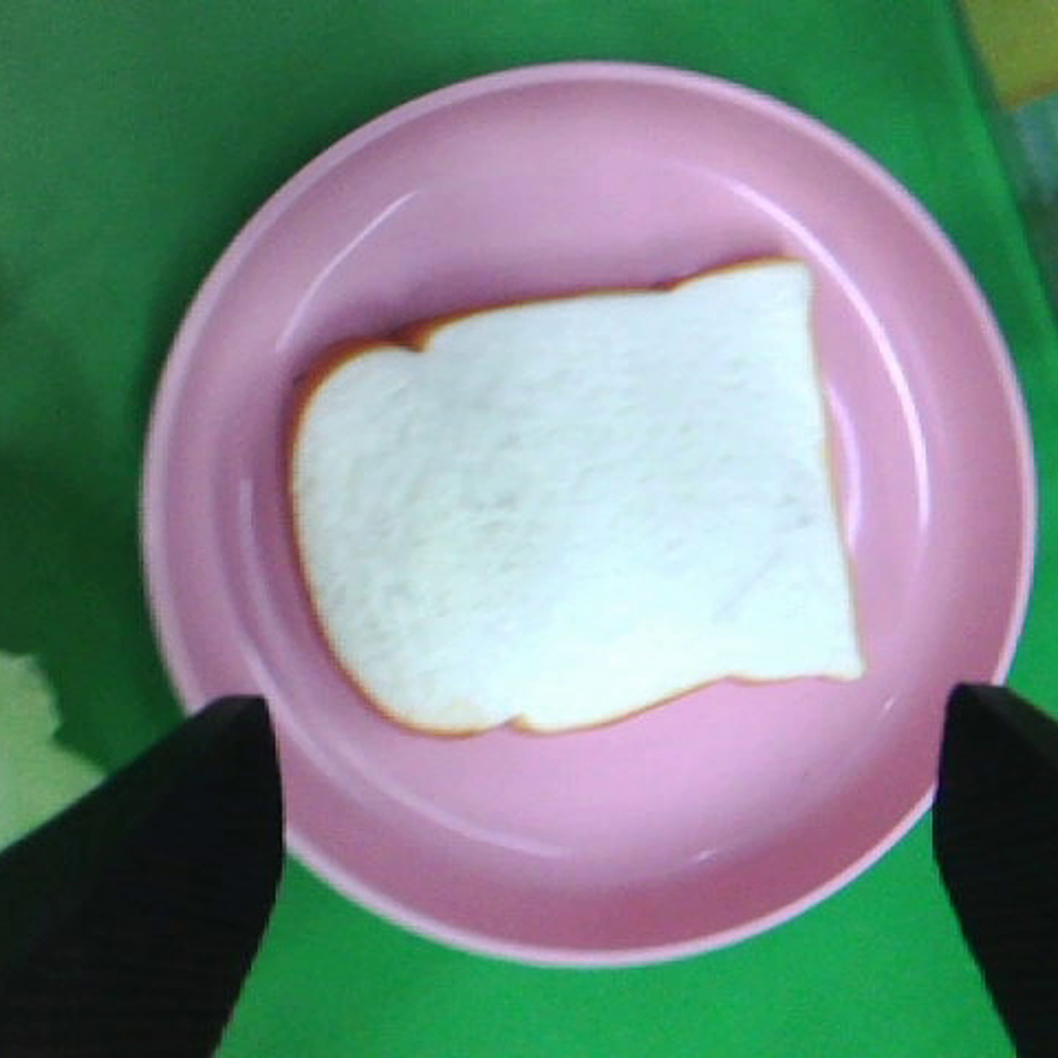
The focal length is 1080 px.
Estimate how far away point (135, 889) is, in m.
0.086
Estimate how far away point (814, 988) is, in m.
0.302
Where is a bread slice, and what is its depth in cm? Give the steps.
Position in the image: (578, 494)
Edges: (302, 562), (825, 466)
Span in pixels = √((825 − 302)² + (562 − 466)²) = 532 px
Real span ≈ 12.4 cm
Depth = focal length × real span / span in pixels = 1080 × 12.4 / 532 = 25.2 cm
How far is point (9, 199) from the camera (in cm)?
23.0
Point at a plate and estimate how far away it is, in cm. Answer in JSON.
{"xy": [236, 397], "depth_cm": 23.1}
